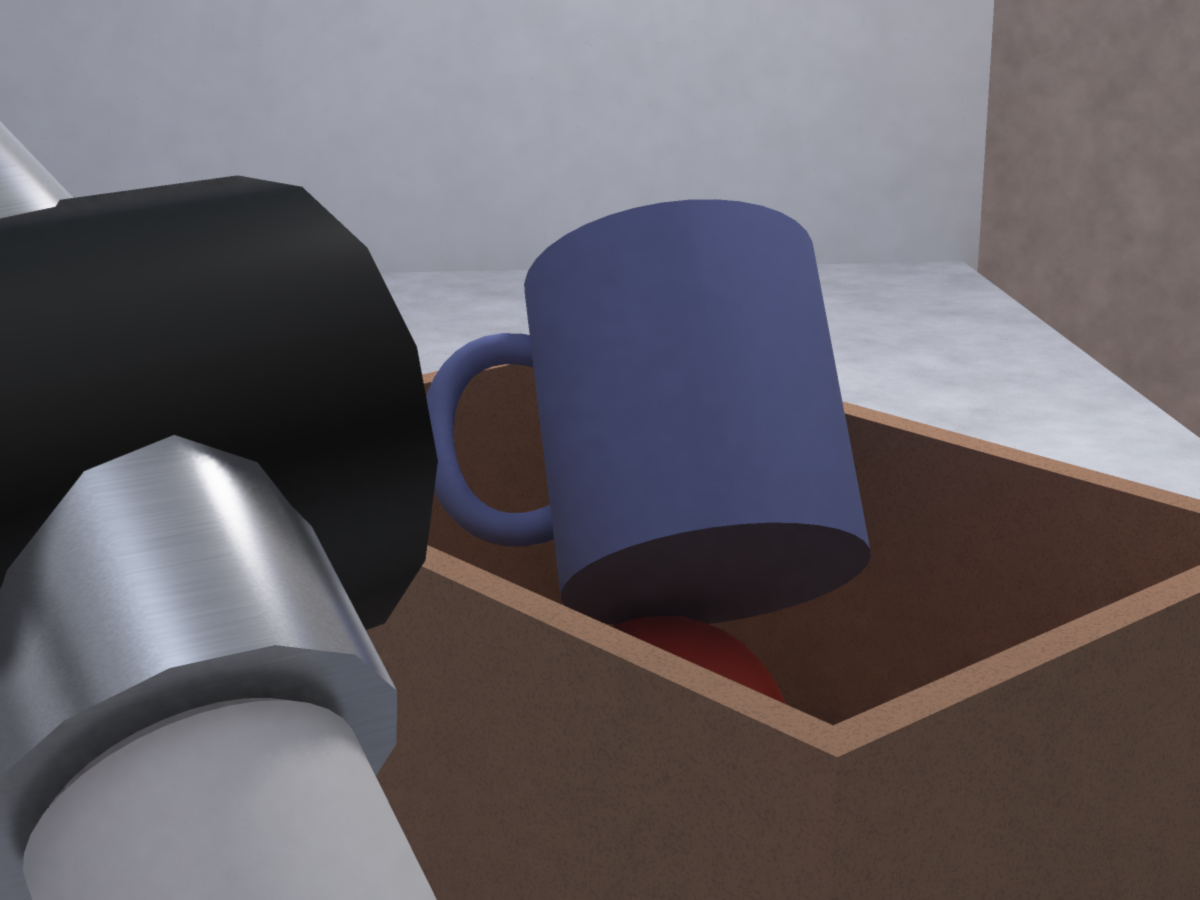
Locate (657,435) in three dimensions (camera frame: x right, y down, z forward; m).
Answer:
(0.016, -0.004, 0.509)

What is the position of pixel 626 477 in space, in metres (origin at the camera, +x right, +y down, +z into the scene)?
(0.007, 0.008, 0.509)

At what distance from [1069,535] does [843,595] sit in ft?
0.327

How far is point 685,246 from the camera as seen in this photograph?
1.733 feet

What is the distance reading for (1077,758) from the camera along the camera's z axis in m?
0.444

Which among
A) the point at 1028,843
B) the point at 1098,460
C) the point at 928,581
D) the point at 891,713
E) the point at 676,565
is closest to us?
the point at 891,713

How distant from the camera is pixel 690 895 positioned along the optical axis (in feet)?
1.398

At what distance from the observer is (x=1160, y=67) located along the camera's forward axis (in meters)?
2.755

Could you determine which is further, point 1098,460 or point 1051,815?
point 1098,460

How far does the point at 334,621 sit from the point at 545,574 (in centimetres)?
44.2

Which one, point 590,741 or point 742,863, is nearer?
point 742,863

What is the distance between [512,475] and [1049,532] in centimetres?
21.4

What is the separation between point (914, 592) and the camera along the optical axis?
611 mm

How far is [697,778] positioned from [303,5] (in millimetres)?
1031

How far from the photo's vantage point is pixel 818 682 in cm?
65.4

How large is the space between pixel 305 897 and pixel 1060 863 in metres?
0.261

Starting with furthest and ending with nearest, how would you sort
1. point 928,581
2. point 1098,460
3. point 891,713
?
1. point 1098,460
2. point 928,581
3. point 891,713

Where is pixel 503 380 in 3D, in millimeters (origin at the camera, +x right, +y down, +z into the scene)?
(-35, -26, 678)

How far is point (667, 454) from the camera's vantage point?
0.506 metres

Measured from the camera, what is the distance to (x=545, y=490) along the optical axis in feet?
2.313

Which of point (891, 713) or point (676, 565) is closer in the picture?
point (891, 713)

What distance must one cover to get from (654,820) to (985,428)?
2.043 feet

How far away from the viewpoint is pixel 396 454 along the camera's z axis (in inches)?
12.30
